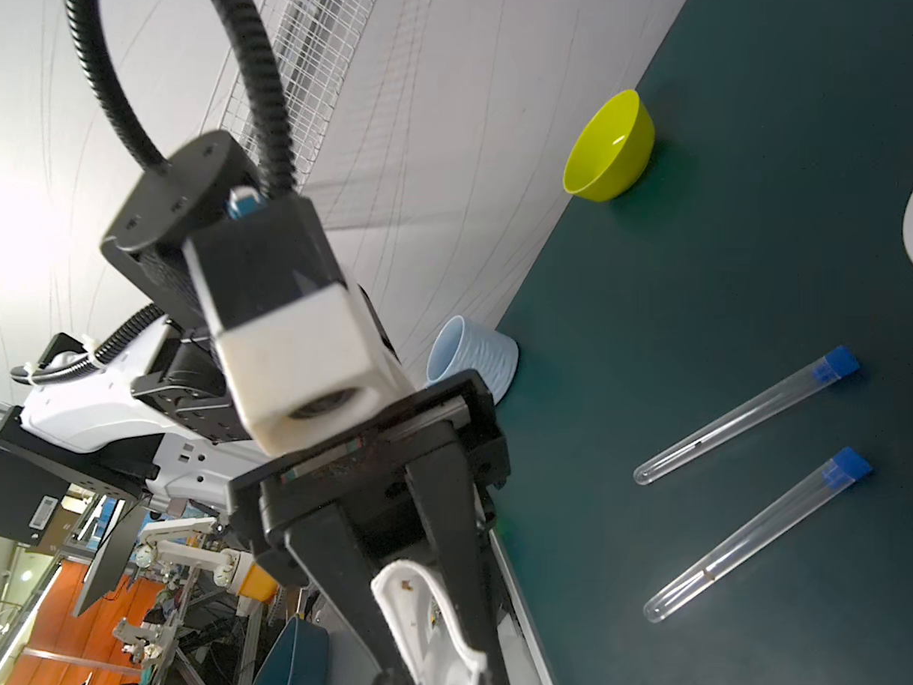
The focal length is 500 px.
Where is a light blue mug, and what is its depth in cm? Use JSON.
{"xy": [471, 345], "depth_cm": 61.7}
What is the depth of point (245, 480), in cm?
17.2
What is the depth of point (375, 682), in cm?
9.3
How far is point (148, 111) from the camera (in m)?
0.584
